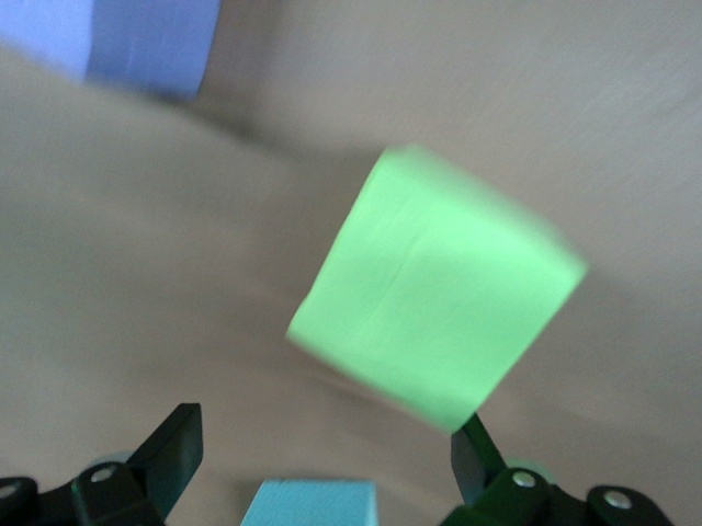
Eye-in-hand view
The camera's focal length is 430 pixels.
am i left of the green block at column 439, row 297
yes
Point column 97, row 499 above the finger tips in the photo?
no
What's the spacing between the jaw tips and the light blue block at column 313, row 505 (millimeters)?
64
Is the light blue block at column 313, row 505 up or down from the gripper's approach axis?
down
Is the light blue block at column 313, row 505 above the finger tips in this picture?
no
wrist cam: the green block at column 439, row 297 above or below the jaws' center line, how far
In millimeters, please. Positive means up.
59
